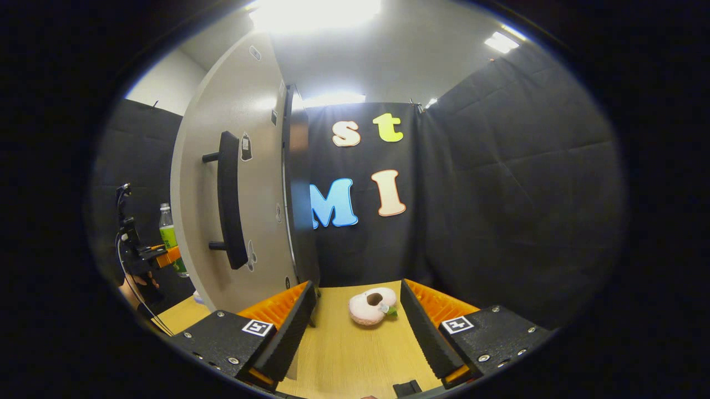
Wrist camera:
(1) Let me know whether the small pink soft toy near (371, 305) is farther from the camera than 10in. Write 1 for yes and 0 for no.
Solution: 1
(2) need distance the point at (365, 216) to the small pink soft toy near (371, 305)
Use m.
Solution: 0.551m
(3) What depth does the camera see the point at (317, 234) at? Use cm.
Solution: 95.3cm
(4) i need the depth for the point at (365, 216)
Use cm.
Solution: 96.9cm
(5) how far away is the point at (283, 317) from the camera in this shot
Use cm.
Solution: 8.6cm
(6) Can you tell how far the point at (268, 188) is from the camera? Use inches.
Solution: 12.8in
